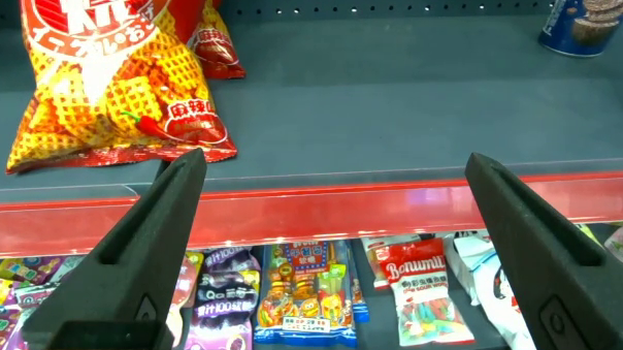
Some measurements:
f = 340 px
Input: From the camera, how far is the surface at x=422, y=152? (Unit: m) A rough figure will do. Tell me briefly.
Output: Estimated at 0.26 m.
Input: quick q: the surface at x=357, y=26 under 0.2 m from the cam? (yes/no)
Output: no
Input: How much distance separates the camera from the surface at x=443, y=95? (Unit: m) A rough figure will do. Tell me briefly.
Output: 0.32 m or so.
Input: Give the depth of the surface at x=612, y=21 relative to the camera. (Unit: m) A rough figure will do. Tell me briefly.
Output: Somewhere near 0.35 m.
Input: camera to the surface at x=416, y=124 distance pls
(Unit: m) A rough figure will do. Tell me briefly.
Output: That's 0.29 m.
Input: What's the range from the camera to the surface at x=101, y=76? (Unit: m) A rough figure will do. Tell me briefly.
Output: Looks like 0.23 m.
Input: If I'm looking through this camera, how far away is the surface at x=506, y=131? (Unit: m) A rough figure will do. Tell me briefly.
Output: It's roughly 0.28 m from the lens.
